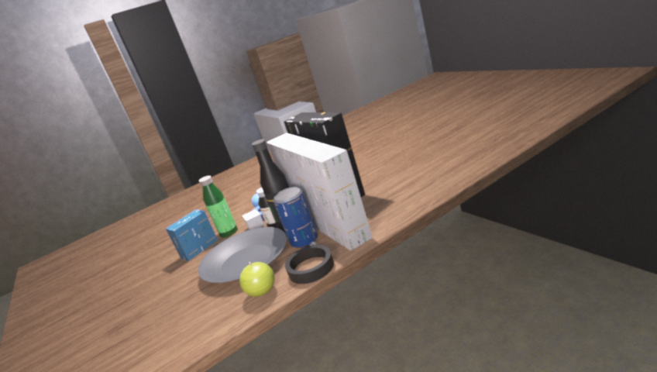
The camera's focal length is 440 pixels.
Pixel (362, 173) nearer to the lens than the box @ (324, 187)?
No.
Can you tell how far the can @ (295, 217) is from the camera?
0.929 m.
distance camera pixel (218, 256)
1.015 m.
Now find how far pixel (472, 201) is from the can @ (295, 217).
1.584 m.
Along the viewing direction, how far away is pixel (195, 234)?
1.075 m.
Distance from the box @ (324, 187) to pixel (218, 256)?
0.332 m.
